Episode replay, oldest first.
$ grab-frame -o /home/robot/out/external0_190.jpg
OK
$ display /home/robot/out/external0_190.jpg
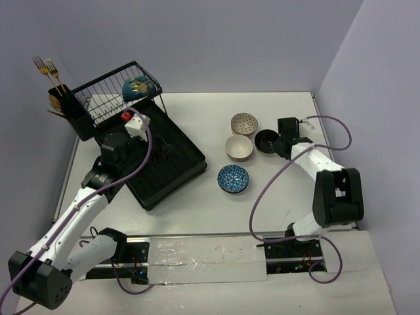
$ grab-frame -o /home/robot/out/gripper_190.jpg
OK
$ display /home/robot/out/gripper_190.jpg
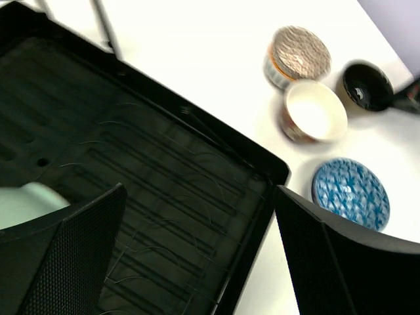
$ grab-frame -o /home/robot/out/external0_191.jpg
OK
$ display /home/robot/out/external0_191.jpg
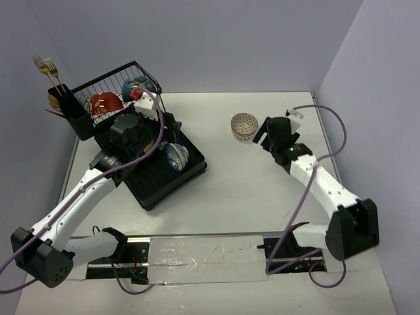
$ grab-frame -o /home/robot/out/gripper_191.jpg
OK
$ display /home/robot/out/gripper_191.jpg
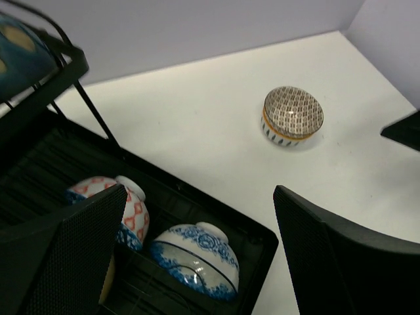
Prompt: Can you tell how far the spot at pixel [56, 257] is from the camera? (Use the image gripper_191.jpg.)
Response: It's about 83 millimeters away.

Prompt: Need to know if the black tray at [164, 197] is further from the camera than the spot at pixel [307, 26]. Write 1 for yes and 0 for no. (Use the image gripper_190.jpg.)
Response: 0

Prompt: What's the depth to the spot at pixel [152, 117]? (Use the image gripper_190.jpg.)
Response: About 382 millimeters from the camera.

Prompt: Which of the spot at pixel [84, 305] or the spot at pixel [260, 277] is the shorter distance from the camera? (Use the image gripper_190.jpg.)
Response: The spot at pixel [84, 305], it seems.

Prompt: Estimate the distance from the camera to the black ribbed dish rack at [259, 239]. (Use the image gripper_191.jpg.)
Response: Estimated at 384 millimeters.

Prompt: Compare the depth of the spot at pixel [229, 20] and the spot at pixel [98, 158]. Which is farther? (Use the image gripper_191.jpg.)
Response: The more distant is the spot at pixel [229, 20].

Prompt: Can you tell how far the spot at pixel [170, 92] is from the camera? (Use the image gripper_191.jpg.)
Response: Around 564 millimeters.

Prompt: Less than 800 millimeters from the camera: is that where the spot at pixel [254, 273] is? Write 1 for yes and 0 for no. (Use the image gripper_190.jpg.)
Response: 1

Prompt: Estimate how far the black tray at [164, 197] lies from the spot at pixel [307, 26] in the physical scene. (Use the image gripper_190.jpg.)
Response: About 534 millimeters.

